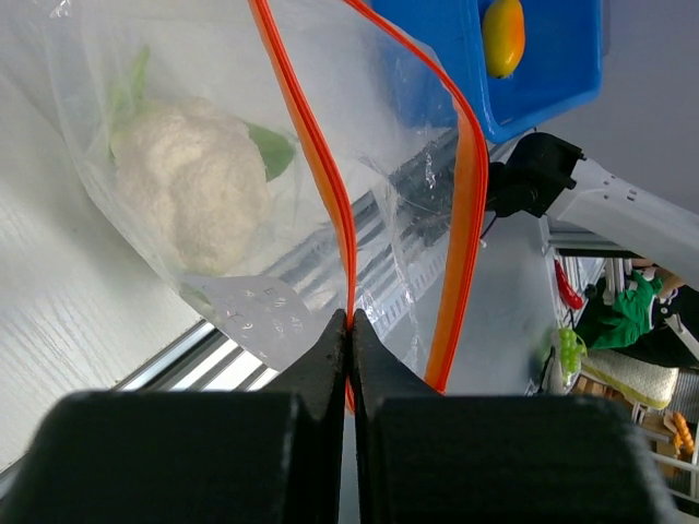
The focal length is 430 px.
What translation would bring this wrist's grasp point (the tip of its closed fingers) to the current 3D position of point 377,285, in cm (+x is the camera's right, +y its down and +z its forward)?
(2.9, 0.5, 32.9)

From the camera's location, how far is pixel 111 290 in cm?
28.3

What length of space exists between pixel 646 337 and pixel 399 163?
1294 mm

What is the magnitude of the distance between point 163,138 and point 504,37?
520 mm

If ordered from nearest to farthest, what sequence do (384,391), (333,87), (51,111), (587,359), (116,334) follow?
(384,391)
(51,111)
(116,334)
(333,87)
(587,359)

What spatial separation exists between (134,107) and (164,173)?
0.09m

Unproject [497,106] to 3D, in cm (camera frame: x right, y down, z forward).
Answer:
(21.9, -24.2, 64.5)

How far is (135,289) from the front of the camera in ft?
0.97

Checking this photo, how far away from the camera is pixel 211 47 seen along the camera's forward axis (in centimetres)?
32.1

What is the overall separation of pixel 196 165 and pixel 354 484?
218 millimetres

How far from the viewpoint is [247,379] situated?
0.37 m

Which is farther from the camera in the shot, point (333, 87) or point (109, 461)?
point (333, 87)

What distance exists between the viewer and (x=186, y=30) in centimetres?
30.6

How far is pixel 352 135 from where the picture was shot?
17.31 inches

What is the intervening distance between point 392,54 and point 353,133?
11.1 centimetres

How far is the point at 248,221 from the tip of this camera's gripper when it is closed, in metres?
0.14

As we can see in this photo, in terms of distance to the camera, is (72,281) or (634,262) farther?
(634,262)

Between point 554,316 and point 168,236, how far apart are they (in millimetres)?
856

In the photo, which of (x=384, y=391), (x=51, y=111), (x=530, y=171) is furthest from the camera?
(x=530, y=171)

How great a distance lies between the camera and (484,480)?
30 millimetres

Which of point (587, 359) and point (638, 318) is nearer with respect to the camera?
point (638, 318)

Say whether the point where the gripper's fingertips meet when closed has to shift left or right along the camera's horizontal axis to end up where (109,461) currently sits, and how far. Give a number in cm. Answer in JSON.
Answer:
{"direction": "left", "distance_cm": 1.6}

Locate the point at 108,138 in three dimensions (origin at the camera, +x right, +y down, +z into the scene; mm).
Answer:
(-157, -82, 271)

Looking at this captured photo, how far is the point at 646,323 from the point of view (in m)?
1.30

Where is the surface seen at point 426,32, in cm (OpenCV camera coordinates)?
(6.9, -22.1, 40.2)

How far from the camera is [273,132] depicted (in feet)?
1.18

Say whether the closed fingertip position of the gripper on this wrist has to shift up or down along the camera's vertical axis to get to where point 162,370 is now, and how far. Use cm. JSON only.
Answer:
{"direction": "down", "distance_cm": 6.0}
